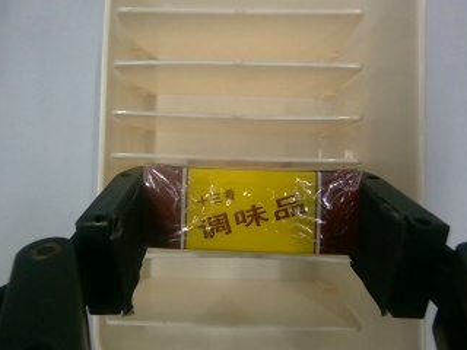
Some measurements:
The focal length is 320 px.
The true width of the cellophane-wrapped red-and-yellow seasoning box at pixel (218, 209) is 2.1 cm.
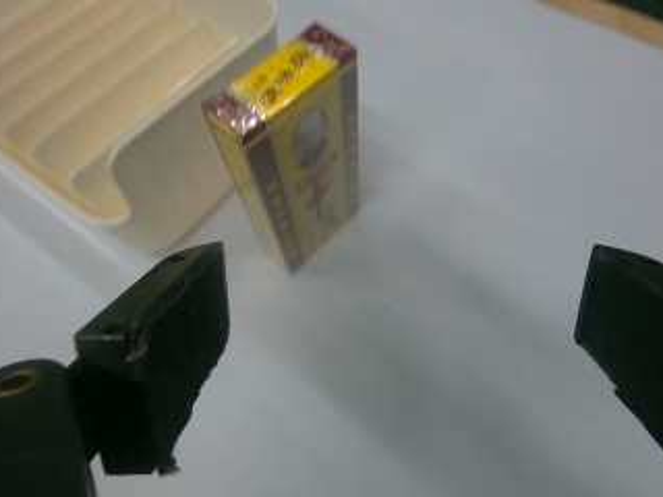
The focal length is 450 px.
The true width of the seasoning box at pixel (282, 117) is 6.0 cm.
